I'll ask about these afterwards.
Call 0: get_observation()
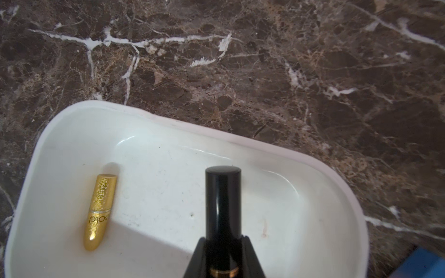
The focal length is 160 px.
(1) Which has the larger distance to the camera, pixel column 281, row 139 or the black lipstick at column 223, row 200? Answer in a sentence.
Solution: Looking at pixel column 281, row 139 and the black lipstick at column 223, row 200, the one further back is pixel column 281, row 139.
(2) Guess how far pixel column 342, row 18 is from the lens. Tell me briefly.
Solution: Pixel column 342, row 18 sits 17.5cm from the camera.
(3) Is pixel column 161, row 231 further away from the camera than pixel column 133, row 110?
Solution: yep
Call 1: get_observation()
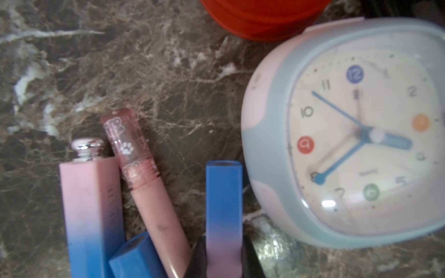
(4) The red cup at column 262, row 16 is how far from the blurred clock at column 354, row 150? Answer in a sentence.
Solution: As the crow flies, the blurred clock at column 354, row 150 to the red cup at column 262, row 16 is 7.5cm.
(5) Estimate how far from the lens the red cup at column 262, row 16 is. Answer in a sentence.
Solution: The camera is separated from the red cup at column 262, row 16 by 8.2cm.
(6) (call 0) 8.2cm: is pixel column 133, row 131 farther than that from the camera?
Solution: yep
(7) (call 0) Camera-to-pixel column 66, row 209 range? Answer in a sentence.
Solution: In camera coordinates, pixel column 66, row 209 has a depth of 15.3cm.
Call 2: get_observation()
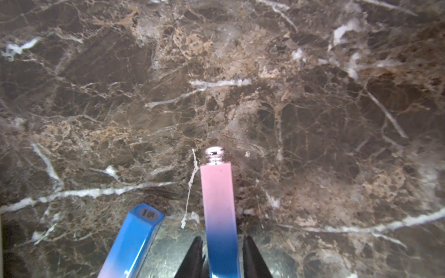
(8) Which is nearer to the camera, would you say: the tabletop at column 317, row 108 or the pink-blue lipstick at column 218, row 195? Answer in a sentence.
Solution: Between the tabletop at column 317, row 108 and the pink-blue lipstick at column 218, row 195, the one more in the foreground is the pink-blue lipstick.
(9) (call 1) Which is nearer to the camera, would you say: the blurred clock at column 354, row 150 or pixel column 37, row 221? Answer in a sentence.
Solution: Measured from the camera, the closer of the blurred clock at column 354, row 150 and pixel column 37, row 221 is the blurred clock at column 354, row 150.
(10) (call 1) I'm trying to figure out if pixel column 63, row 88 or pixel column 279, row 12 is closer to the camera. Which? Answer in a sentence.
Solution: Of pixel column 63, row 88 and pixel column 279, row 12, nearest the camera position is pixel column 279, row 12.
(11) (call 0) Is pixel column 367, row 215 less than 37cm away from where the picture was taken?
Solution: yep
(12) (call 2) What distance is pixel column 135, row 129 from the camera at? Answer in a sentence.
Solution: The range from the camera to pixel column 135, row 129 is 12.3cm.
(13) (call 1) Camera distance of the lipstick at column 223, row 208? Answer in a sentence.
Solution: The camera is separated from the lipstick at column 223, row 208 by 8.2cm.
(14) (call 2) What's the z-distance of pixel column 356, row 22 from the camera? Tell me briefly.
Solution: Pixel column 356, row 22 lies at roughly 12.6cm from the camera.
